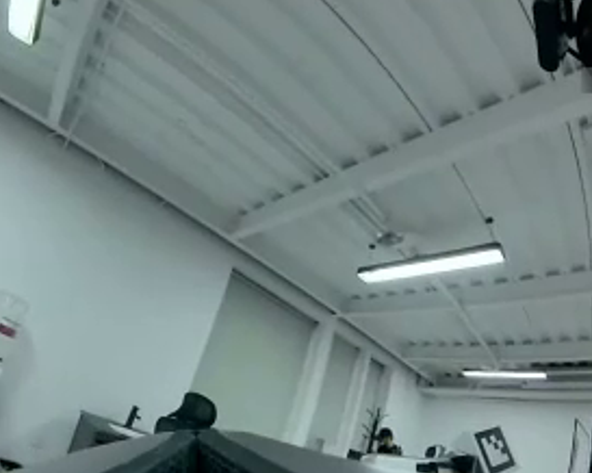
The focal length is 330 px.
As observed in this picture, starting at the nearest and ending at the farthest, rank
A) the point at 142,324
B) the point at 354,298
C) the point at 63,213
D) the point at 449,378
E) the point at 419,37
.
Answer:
the point at 419,37
the point at 63,213
the point at 142,324
the point at 354,298
the point at 449,378

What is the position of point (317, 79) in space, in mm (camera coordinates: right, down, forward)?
(156, -914, 1896)

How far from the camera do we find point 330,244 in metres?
3.381

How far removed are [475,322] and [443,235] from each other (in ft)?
6.143

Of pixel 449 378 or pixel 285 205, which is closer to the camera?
pixel 285 205

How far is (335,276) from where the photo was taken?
398.5 centimetres

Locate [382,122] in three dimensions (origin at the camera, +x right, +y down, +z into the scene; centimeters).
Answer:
(54.9, -69.7, 206.4)

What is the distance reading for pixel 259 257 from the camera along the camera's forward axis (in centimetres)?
349.5

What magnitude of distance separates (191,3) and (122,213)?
1.865 metres

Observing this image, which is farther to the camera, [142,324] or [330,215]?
[330,215]

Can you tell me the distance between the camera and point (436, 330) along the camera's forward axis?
458.9cm

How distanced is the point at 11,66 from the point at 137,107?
1210 millimetres

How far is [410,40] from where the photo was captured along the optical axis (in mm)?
1597

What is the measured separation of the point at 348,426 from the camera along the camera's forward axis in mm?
4304

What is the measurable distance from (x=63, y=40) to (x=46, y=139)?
97.1 cm

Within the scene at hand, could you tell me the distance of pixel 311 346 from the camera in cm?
432.5

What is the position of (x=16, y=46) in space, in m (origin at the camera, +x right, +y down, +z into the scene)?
(-1.999, -1.577, 1.748)

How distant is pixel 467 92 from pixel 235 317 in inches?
114.17

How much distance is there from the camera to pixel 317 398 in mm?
4003

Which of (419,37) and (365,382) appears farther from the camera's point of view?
(365,382)

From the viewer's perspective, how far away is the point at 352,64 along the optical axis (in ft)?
5.830

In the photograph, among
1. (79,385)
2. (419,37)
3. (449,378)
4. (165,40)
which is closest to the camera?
(419,37)

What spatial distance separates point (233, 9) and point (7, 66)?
2040mm
